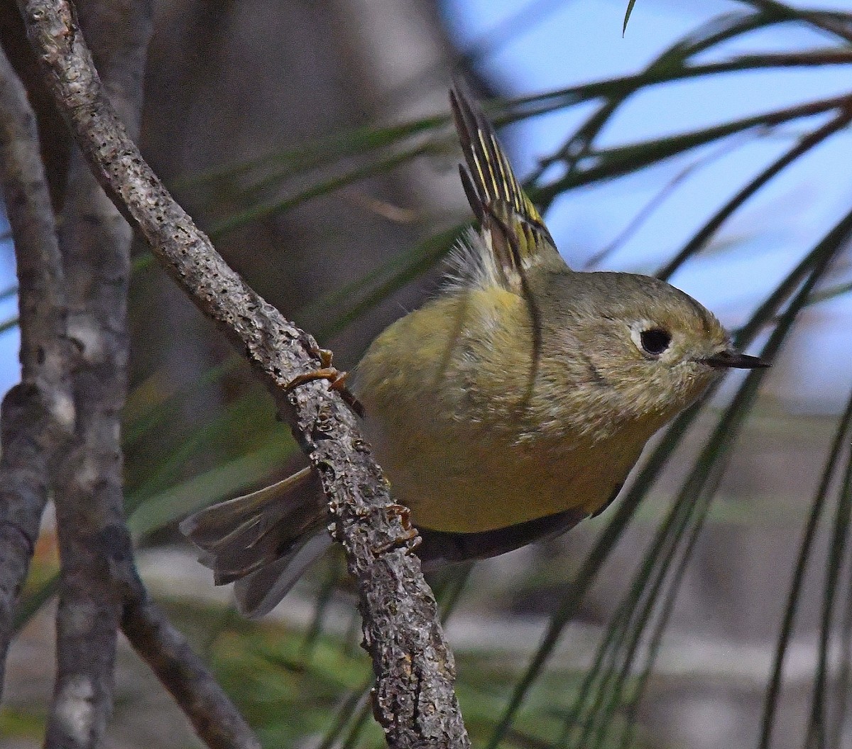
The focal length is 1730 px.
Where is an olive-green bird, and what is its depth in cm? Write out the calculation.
Location: (493, 397)
Edges: (237, 584), (663, 282)
Size in pixels = sqrt((663 - 237)^2 + (584 - 282)^2) = 522 px
Real size: about 7.2 cm
Depth = focal length * real size / size in pixels = 1730 * 7.2 / 522 = 23.9 cm
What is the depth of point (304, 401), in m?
0.166
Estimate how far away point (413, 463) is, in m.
0.236
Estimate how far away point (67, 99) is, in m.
0.161
